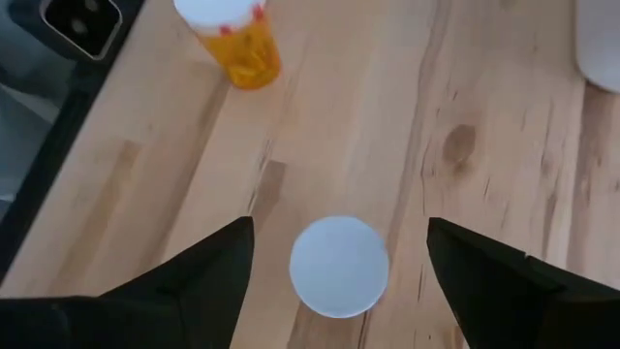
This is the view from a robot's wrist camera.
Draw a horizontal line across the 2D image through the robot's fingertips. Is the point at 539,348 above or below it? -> below
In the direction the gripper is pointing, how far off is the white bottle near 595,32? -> around 11.8 centimeters
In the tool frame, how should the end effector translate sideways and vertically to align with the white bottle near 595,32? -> right: 16.4 centimeters, then up: 7.1 centimeters
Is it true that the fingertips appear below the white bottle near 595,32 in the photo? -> yes
